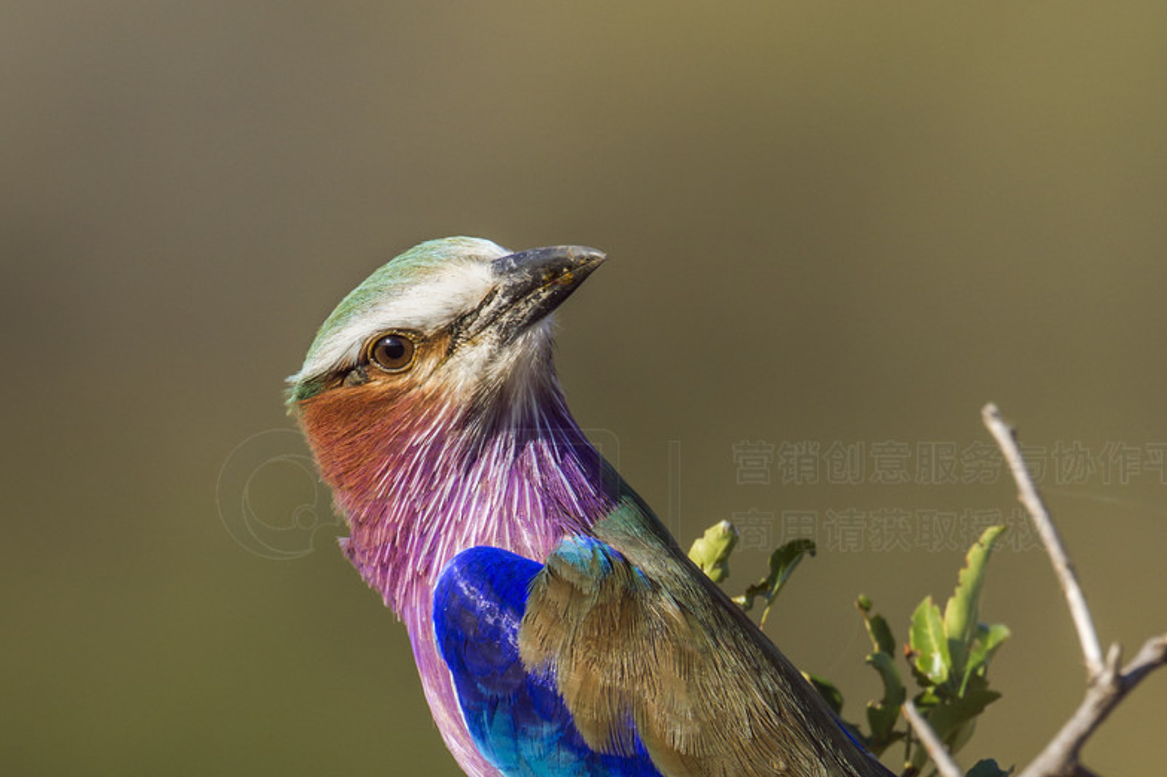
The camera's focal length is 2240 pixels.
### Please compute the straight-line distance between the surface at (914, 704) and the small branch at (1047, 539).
The surface at (914, 704) and the small branch at (1047, 539) sit about 185 millimetres from each other.

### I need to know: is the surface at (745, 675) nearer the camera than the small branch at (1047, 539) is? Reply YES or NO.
NO

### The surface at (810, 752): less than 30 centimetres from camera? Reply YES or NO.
NO

